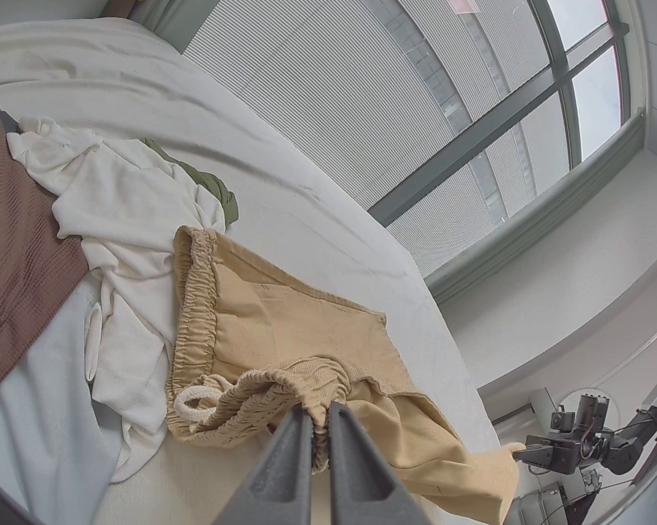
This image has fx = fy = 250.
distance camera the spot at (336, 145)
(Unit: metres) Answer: About 1.216 metres
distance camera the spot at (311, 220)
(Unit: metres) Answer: About 0.597 metres
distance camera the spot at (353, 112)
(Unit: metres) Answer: About 1.116 metres
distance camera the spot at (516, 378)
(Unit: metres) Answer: About 1.746 metres
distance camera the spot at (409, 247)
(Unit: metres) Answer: About 1.691 metres
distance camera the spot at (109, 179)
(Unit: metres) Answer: About 0.172 metres
